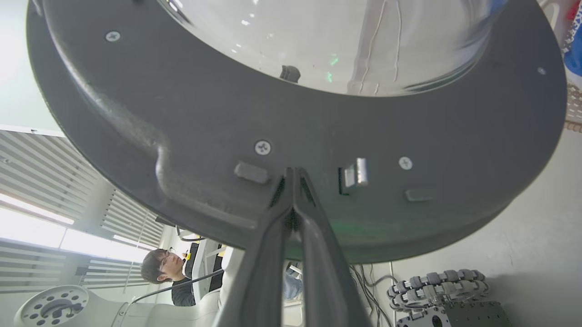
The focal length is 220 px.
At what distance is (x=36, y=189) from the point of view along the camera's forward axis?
180.0cm
